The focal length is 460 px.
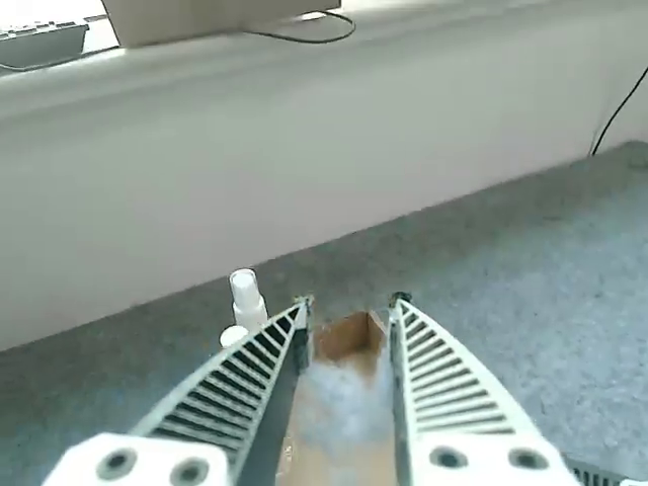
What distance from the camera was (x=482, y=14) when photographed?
485mm

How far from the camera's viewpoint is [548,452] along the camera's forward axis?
0.074 metres

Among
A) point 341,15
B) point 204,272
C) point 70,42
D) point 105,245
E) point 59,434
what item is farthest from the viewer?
point 204,272

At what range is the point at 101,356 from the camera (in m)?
0.444

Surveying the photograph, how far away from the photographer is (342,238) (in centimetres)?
53.8

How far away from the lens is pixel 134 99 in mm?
402

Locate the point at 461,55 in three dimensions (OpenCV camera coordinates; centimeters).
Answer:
(15.2, -20.7, 50.7)

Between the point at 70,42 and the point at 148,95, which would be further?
the point at 148,95

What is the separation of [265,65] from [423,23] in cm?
17.0

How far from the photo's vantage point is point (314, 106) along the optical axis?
473 mm

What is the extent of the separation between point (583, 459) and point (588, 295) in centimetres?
16.3

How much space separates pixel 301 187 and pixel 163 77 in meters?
0.183

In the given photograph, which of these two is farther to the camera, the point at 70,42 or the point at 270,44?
the point at 270,44

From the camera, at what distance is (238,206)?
1.643ft

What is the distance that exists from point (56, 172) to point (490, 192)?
47.4 centimetres

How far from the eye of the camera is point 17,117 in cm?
37.5

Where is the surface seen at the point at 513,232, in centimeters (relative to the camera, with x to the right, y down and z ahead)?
(21.1, -1.2, 51.0)

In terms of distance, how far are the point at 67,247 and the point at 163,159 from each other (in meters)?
0.130

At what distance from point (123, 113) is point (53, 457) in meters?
0.293

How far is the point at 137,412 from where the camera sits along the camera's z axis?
1.290 feet

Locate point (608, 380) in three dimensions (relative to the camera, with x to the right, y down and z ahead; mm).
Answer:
(226, 109, 364)

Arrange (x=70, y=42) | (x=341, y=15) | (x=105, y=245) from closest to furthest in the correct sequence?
(x=70, y=42) → (x=341, y=15) → (x=105, y=245)
